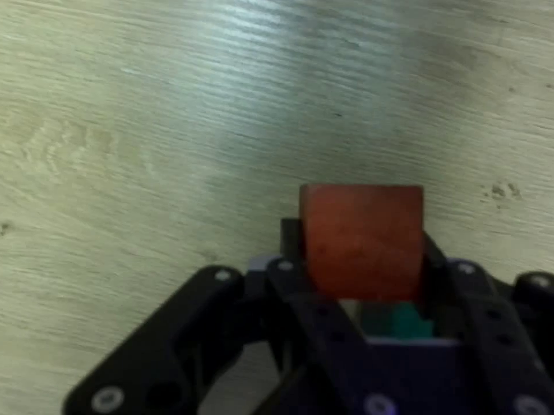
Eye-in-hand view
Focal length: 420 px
foreground pick, the spot at pixel (x=519, y=52) vs the spot at pixel (x=339, y=391):
spot at pixel (x=339, y=391)
how much farther the spot at pixel (x=126, y=208) is than the spot at pixel (x=408, y=268) (centimeters):
11.7
measured depth of the spot at pixel (x=238, y=140) (centimeters):
25.9
proximity winner the spot at pixel (x=513, y=21) vs the spot at pixel (x=300, y=294):
spot at pixel (x=300, y=294)
Euclidean distance the spot at pixel (x=339, y=391) to the spot at pixel (x=238, y=140) (centimeters):
20.3
